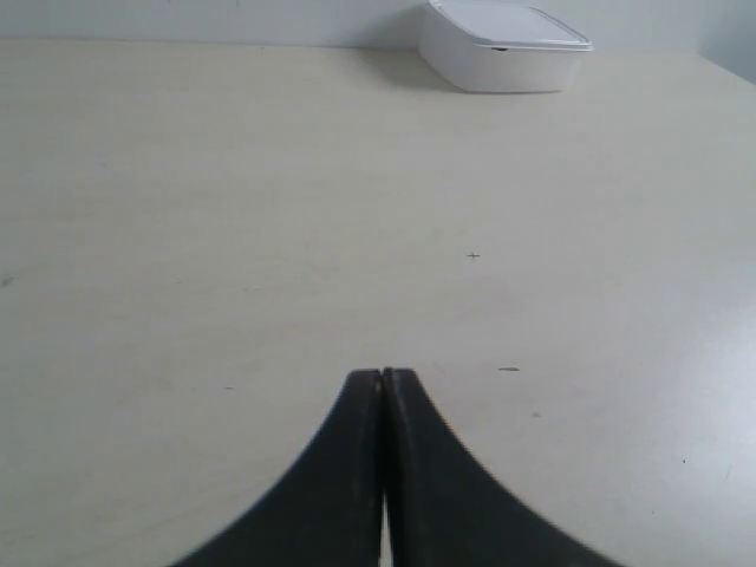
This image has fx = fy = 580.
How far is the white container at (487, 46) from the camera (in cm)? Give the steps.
True size ≈ 19.3 cm
Edge pixels: (421, 42), (585, 54)
Size in the image = √((585 - 421)² + (54 - 42)²) = 164 px
Distance = focal length × true size / size in the image = 580 × 19.3 / 164 = 68.3 cm
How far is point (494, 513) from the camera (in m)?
0.069
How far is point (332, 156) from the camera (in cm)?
50.1
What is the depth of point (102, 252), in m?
0.358
